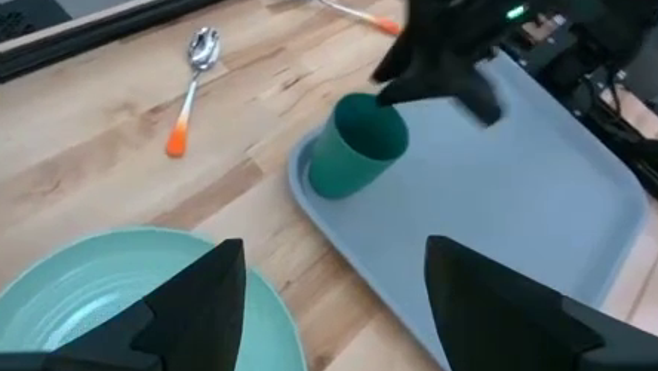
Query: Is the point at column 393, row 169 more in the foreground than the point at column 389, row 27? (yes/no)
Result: yes
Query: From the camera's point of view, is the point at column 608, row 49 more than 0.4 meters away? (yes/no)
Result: yes
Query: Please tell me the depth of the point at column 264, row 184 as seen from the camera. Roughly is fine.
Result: The point at column 264, row 184 is at a depth of 0.50 meters.
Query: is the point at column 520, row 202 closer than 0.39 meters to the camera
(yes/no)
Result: no
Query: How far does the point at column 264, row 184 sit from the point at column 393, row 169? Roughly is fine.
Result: distance from the point at column 393, row 169 to the point at column 264, row 184 is roughly 0.16 meters
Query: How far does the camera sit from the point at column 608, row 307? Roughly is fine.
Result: The point at column 608, row 307 appears at a camera distance of 0.60 meters.
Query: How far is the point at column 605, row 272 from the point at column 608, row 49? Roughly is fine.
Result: In the real scene, the point at column 605, row 272 and the point at column 608, row 49 are separated by 0.30 meters, point to point.
